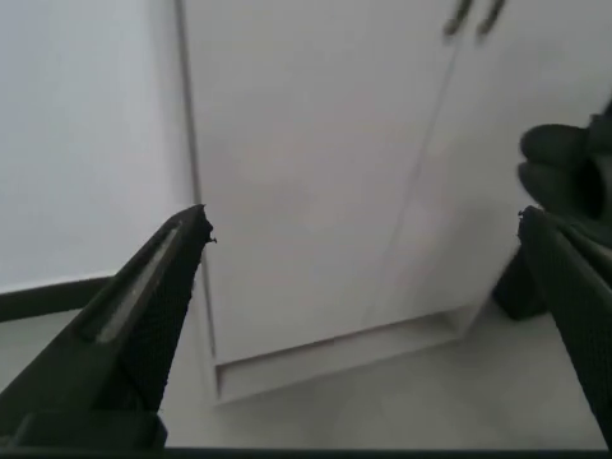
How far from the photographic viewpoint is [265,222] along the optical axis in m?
0.367

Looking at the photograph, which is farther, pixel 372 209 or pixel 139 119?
pixel 139 119

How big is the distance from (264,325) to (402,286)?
0.185 m

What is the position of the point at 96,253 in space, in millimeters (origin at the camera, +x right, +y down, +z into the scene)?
(-302, 34, 614)

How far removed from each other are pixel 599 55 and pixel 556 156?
0.758ft

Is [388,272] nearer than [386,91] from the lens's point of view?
No

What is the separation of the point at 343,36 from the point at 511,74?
179 millimetres

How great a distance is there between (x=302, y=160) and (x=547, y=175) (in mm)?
178

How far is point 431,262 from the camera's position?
1.711ft

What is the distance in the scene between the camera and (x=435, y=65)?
32.5 centimetres

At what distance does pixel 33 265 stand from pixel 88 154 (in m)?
0.194

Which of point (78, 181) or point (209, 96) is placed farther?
point (78, 181)

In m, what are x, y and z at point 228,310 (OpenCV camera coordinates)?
(-0.079, 0.084, 0.432)

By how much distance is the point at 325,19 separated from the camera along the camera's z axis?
268 mm

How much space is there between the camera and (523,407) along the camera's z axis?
65.9 centimetres

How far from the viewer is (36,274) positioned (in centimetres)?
60.0

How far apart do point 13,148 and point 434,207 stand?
18.61 inches

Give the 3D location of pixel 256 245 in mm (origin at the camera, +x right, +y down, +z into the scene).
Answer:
(-45, 15, 381)

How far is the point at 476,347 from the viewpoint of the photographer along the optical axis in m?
0.730

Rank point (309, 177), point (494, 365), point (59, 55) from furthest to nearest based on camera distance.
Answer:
1. point (494, 365)
2. point (59, 55)
3. point (309, 177)

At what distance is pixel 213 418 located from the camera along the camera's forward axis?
59.8 cm

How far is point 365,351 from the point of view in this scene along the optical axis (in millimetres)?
685

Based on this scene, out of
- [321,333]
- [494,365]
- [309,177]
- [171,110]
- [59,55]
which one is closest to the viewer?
[171,110]
